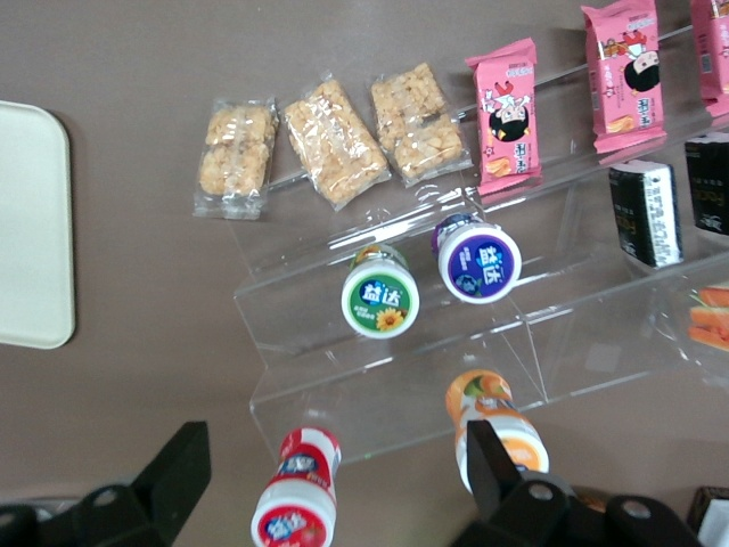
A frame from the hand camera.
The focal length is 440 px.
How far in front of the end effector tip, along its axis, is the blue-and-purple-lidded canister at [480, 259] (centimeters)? Around 15.0 cm
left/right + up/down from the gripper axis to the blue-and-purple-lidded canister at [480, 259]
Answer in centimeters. Right: 8.4 cm, up: 4.5 cm
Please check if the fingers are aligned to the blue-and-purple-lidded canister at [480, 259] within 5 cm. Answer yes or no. No
